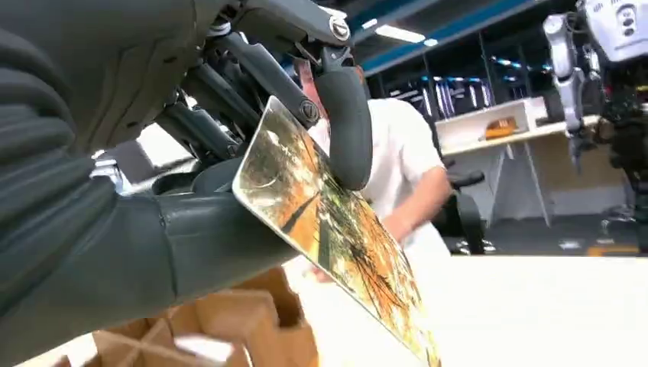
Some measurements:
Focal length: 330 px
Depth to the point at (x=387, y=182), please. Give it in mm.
928
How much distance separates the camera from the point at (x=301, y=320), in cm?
23.4
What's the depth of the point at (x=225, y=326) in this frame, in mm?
251
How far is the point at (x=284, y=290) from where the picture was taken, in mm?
234
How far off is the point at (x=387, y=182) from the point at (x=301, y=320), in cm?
72.5
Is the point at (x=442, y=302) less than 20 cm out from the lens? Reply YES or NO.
NO.
